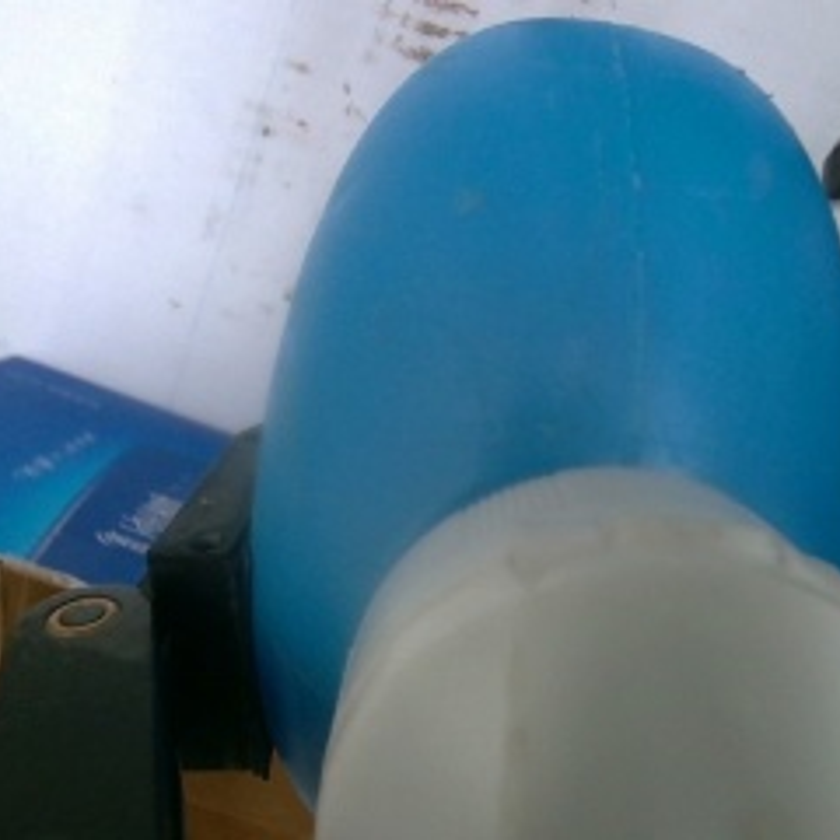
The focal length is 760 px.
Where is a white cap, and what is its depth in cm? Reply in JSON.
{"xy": [631, 677], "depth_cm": 5.5}
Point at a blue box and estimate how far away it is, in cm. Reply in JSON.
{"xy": [43, 470], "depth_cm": 29.2}
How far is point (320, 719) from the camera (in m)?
0.083
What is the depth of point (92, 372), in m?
0.387
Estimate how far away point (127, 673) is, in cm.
7.3
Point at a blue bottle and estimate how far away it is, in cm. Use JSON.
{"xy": [575, 306], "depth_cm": 7.7}
